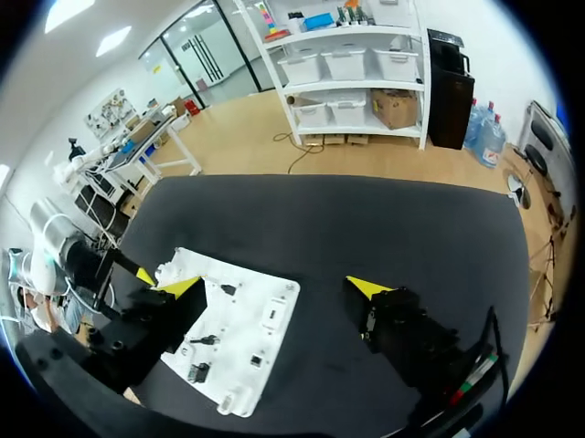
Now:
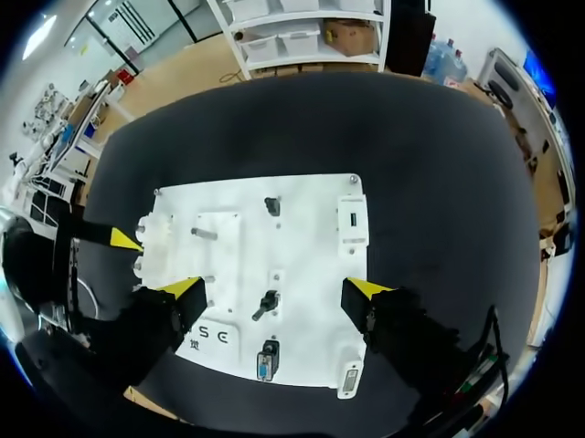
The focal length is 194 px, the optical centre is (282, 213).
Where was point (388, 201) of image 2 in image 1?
[314, 308]
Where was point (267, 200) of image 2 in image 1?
[222, 286]
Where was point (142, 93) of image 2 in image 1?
[204, 130]
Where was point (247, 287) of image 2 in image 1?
[206, 329]
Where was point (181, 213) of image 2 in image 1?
[186, 270]
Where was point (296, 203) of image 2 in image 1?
[249, 291]
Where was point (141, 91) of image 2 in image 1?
[204, 128]
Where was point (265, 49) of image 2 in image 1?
[315, 116]
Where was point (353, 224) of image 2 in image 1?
[271, 317]
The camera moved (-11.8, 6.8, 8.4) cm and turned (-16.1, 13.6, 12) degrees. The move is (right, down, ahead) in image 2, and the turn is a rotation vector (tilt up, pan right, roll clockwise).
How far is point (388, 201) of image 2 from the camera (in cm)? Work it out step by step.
Same point in image 1: (314, 308)
Lens distortion: too large to triangulate
Depth ≈ 19.4 cm
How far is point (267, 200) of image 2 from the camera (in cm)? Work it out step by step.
Same point in image 1: (222, 286)
Lens distortion: too large to triangulate
Depth ≈ 17.2 cm
